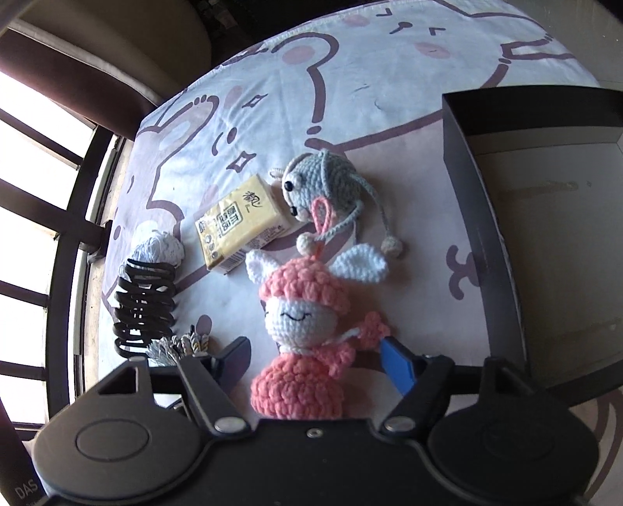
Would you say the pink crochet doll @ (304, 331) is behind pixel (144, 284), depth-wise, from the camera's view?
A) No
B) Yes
A
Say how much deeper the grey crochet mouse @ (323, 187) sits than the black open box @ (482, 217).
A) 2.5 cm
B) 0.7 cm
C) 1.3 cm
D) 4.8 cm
D
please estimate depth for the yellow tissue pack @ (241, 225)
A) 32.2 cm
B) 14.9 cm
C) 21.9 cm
C
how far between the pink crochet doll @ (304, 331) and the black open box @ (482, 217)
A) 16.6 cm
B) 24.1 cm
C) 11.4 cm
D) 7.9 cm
C
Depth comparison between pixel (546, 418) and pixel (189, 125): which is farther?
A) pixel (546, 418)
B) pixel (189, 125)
B
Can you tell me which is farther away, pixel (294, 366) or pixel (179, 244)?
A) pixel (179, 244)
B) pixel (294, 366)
A
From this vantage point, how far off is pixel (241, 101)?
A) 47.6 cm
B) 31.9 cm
B
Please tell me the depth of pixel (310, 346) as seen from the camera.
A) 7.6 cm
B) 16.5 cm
B
